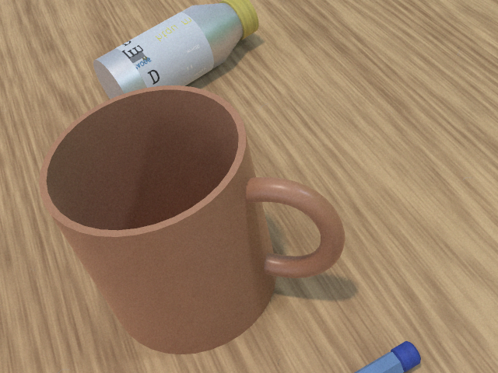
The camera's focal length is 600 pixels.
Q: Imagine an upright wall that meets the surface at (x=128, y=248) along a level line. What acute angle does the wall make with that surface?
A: 0 degrees
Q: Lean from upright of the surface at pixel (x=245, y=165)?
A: 0 degrees
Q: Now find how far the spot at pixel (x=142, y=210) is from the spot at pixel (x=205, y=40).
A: 13.6 centimeters
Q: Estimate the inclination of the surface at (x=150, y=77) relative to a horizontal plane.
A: 68 degrees
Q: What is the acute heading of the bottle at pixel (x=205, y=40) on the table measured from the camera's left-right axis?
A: 39 degrees
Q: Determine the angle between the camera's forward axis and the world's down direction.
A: 44 degrees
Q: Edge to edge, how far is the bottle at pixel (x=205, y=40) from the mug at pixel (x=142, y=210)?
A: 8.6 centimeters
